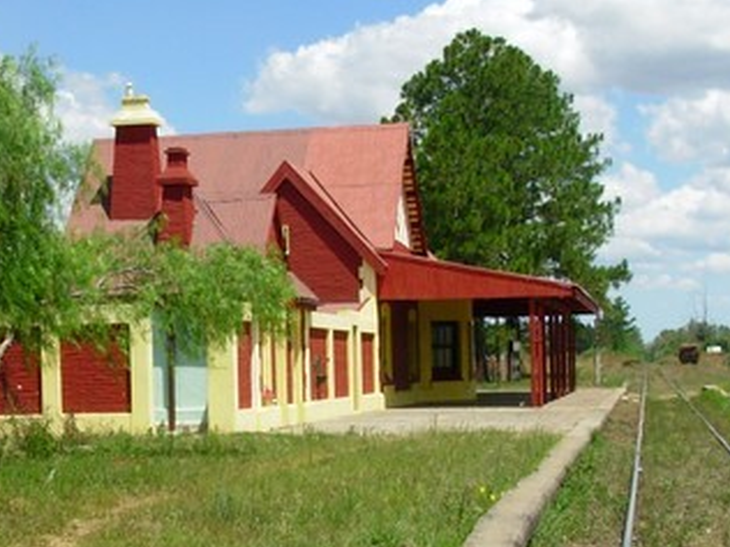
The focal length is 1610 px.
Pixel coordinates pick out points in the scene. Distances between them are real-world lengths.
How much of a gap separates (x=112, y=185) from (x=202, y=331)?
12.2 metres

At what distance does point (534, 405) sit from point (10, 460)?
76.1 ft

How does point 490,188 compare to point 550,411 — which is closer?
point 550,411

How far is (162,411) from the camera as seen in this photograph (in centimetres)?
2910

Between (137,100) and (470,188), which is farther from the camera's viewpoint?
(470,188)

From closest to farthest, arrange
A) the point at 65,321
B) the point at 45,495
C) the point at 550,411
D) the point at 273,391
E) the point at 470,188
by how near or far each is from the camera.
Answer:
1. the point at 45,495
2. the point at 65,321
3. the point at 273,391
4. the point at 550,411
5. the point at 470,188

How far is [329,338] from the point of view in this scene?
3807 cm

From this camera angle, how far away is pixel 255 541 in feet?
41.7

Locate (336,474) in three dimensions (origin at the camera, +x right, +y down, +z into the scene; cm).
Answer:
(-33, 234, 1861)

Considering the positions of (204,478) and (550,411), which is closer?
(204,478)

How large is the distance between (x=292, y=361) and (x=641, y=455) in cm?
1013

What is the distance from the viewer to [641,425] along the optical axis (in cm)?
3515

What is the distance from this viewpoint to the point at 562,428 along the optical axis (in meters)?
31.0

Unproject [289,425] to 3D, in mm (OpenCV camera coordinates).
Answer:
(-1541, 3130, 32858)

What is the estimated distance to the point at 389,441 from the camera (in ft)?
83.6

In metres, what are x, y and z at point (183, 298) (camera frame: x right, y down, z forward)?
(-2.64, 0.37, 23.28)

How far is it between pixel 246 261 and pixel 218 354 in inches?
171

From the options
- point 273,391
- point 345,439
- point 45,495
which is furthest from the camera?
point 273,391

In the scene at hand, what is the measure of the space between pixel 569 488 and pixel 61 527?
7.70 metres

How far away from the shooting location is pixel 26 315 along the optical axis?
783 inches

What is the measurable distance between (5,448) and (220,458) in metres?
3.41

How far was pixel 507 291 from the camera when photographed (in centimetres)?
4001

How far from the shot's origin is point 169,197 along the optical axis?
33.2 meters
